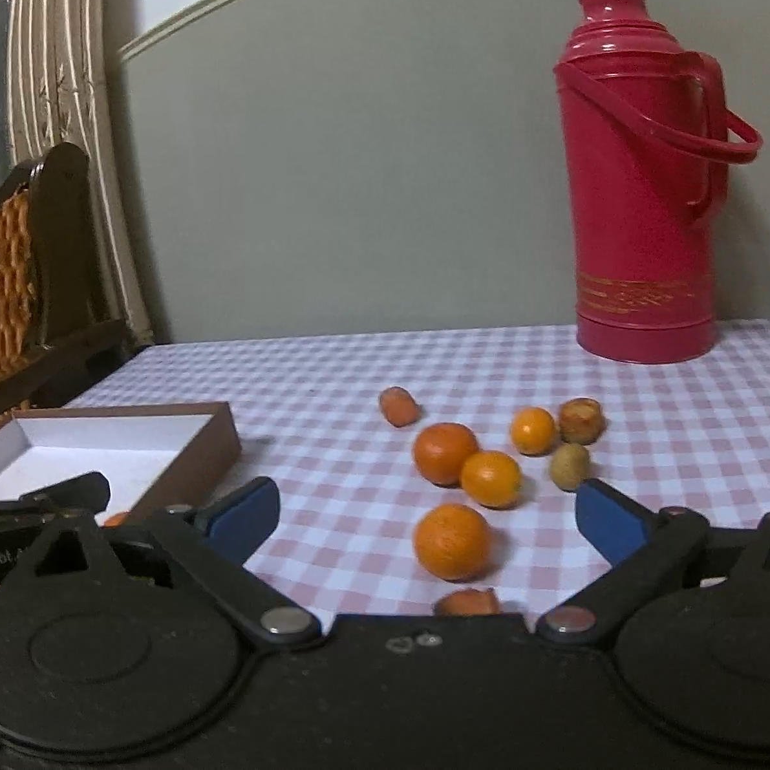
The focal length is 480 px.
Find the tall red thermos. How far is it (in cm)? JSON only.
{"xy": [639, 189], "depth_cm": 36.5}
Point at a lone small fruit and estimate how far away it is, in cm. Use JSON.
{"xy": [400, 405], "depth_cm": 37.8}
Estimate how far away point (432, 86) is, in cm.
51.1
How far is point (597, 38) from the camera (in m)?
0.339
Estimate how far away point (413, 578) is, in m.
0.228
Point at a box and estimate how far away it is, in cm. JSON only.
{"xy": [138, 447], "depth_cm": 38.0}
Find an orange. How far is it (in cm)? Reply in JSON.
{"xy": [453, 541], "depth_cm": 21.4}
